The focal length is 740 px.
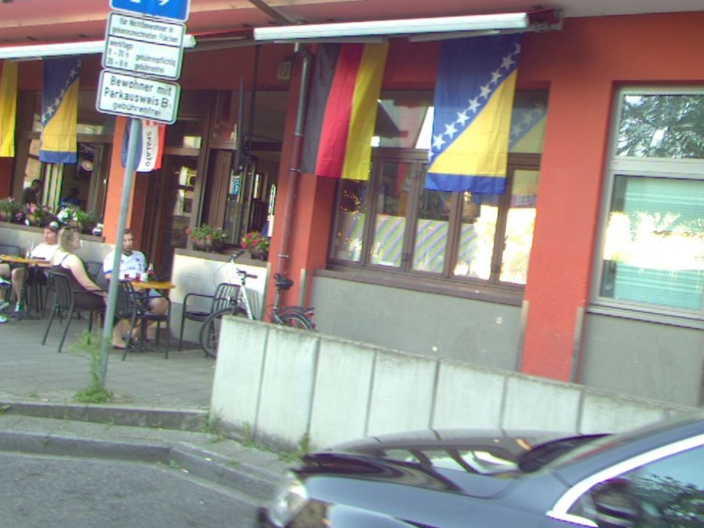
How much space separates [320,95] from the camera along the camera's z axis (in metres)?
8.17

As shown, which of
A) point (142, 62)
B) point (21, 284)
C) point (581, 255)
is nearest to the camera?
point (142, 62)

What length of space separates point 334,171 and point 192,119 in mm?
2997

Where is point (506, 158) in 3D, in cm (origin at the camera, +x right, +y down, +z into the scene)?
(150, -98, 701)

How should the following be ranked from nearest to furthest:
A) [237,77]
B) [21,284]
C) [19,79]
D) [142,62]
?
[142,62] < [237,77] < [21,284] < [19,79]

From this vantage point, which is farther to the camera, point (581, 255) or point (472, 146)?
point (472, 146)

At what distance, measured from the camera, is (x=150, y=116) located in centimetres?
612

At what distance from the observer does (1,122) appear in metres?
12.1

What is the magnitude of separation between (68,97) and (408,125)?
5461 mm

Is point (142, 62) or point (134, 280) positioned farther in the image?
point (134, 280)

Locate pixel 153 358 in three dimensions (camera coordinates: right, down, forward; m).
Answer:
(-2.15, 1.00, 8.47)

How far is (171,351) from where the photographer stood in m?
8.99

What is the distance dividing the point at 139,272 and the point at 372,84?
331 cm

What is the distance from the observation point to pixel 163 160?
10.7 m

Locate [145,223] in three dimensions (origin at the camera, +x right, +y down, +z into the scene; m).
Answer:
(-2.82, -0.54, 10.71)

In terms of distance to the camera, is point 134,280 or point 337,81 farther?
point 134,280

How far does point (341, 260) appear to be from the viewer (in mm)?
8998

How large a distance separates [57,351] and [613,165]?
605 centimetres

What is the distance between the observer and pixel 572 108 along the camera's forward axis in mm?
6800

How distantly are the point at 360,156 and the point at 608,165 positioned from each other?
2.71 meters

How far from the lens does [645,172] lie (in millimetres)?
6478

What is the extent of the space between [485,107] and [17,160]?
885 cm

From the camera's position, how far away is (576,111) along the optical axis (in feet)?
22.2
